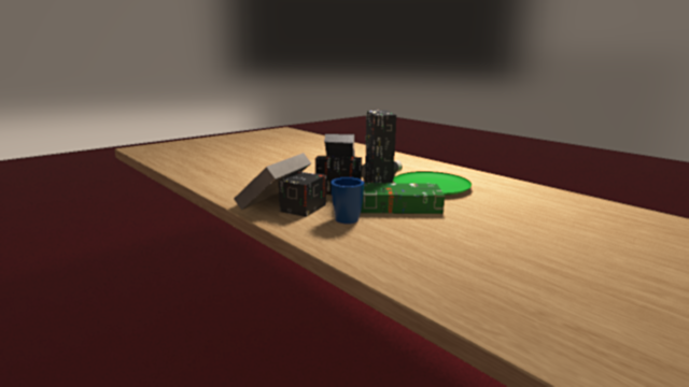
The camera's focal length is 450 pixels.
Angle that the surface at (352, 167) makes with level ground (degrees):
90
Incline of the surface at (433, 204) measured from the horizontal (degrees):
90
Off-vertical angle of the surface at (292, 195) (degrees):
0
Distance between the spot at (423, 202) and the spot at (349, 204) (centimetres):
16
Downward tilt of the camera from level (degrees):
18
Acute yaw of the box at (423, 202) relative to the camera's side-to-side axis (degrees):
0
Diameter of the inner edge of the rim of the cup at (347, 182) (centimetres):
5
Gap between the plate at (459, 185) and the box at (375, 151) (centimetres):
2
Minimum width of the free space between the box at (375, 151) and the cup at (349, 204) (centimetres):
11
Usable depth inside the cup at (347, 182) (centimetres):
7
